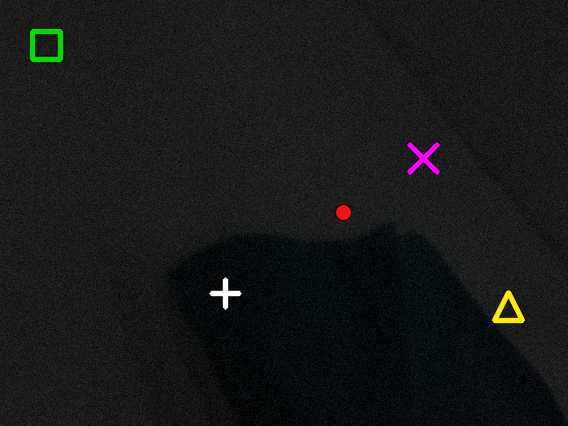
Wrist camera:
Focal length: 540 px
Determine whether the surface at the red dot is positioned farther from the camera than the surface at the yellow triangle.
no

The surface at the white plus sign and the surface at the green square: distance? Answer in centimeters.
19.2 centimetres

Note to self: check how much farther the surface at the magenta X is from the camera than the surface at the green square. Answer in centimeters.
34.5 centimetres

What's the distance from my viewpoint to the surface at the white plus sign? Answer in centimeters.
27.7 centimetres

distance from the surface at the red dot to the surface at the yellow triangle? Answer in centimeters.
22.1 centimetres

